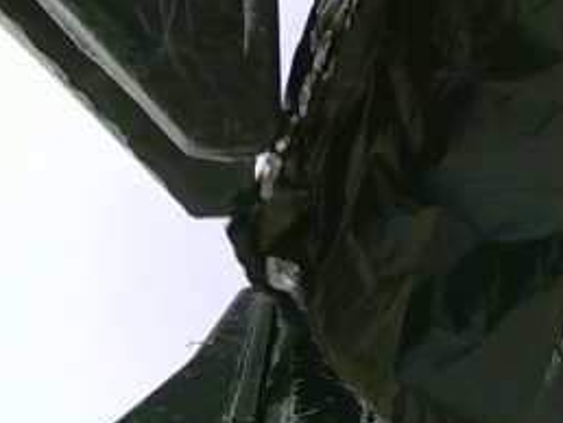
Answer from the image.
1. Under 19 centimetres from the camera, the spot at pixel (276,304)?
Yes.
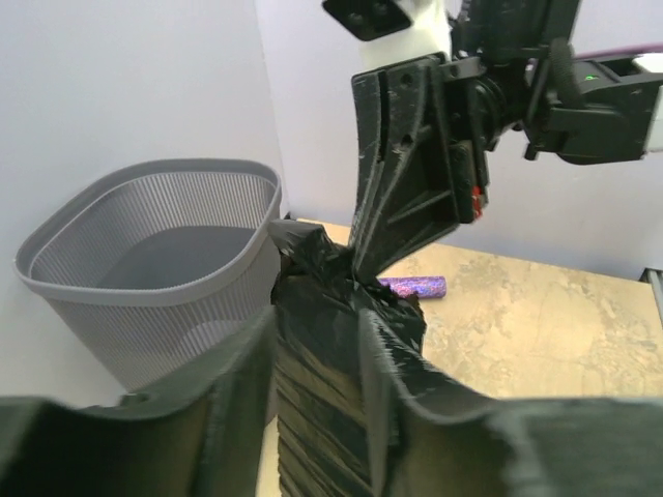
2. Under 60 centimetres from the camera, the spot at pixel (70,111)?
Yes.
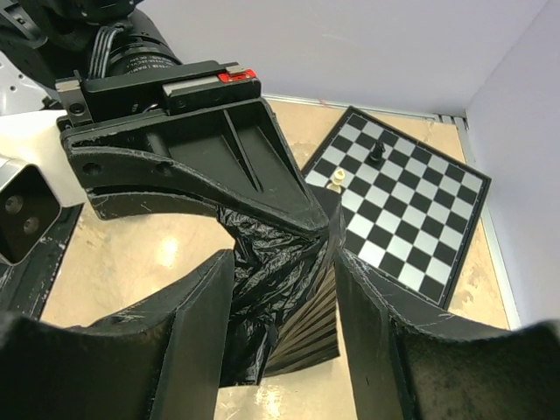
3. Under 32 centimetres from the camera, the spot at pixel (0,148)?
Yes.
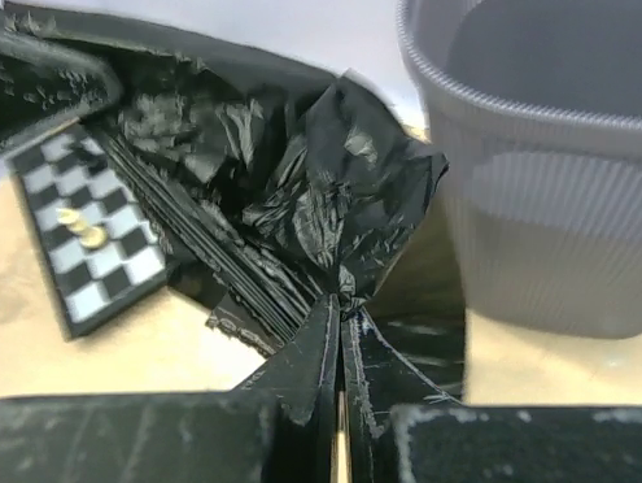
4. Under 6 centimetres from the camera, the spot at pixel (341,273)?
No.
